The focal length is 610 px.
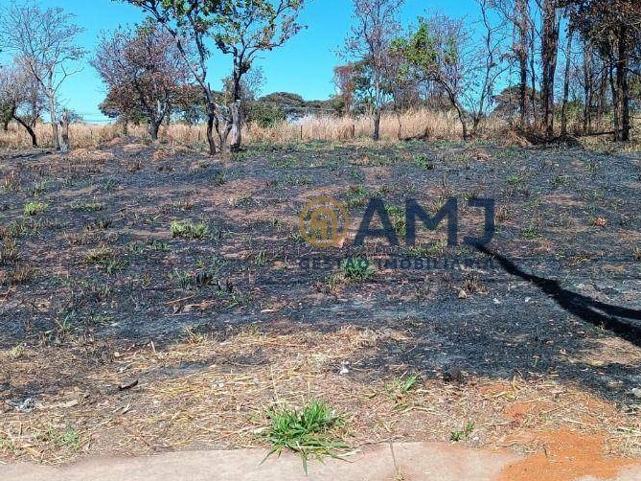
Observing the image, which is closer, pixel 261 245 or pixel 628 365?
pixel 628 365

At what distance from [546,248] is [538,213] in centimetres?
130

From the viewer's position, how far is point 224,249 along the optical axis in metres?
5.93

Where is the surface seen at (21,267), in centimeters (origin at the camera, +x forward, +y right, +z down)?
(536, -248, 22)

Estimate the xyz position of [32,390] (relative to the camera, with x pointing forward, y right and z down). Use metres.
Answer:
(3.33, -1.47, 0.76)

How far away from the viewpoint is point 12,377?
3.49 m

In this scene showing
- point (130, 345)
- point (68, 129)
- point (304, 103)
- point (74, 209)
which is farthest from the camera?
point (304, 103)

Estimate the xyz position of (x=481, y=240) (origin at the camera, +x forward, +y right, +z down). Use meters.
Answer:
(6.12, 1.63, 0.00)

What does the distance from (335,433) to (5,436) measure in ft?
4.80

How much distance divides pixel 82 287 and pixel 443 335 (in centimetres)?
277

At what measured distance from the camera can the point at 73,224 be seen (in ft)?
22.7

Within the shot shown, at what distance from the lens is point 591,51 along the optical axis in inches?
796

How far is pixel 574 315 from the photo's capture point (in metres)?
4.06

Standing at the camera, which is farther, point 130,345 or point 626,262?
point 626,262

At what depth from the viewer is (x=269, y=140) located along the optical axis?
21.2m

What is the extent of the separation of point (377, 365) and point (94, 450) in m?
1.46

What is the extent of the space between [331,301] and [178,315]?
1073 millimetres

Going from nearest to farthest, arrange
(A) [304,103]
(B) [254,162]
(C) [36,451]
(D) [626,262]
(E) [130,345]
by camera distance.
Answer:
(C) [36,451], (E) [130,345], (D) [626,262], (B) [254,162], (A) [304,103]

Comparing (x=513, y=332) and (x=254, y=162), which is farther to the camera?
(x=254, y=162)

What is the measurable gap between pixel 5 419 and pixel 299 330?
1664 millimetres

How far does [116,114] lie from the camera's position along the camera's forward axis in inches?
1210

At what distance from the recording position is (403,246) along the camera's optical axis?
6018 millimetres

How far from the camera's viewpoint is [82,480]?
2.51 metres
